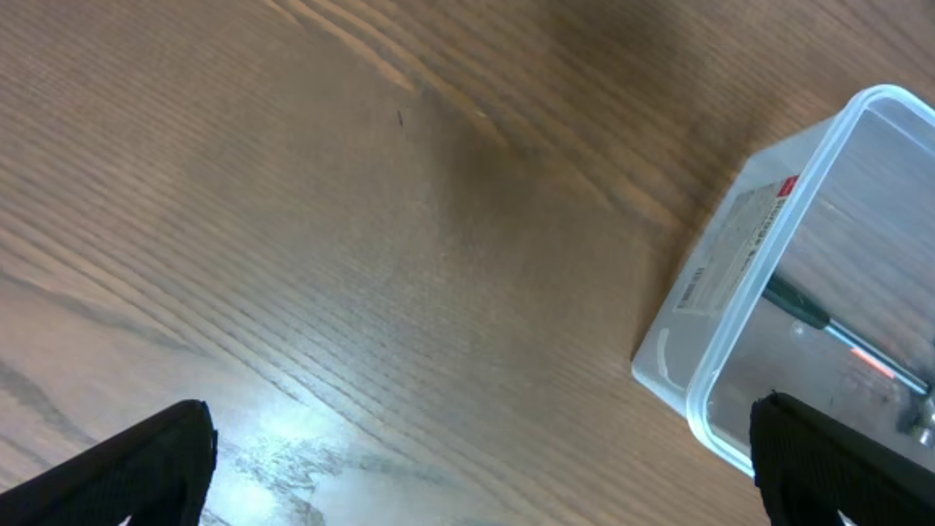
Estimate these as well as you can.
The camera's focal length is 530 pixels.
Operator: Looking at the gripper, is the white label off to its left or its right?
Robot: Going by the photo, right.
Operator: Looking at the gripper, is the container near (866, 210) off to its left or its right?
Robot: Going by the photo, right.
Operator: In this picture, how far from the camera is the container?
Robot: 34.5 centimeters from the camera.
Operator: From the fingertips, how far forward (along the gripper axis) is the white label?
Robot: 15.7 centimeters ahead.
